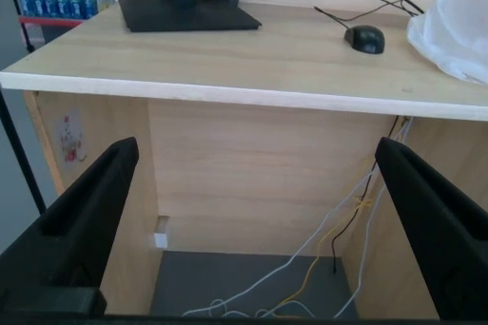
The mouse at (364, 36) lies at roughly 0.48 m from the camera.
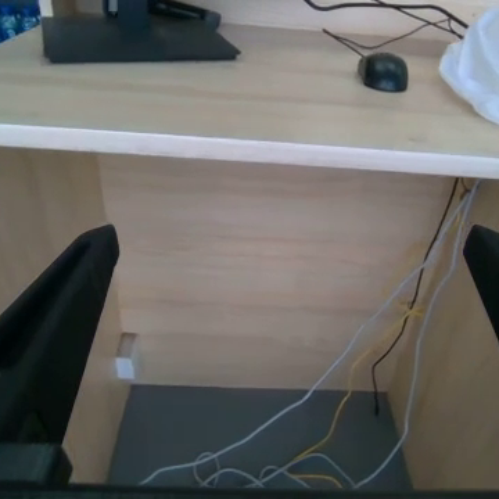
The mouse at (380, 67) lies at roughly 0.51 m from the camera.
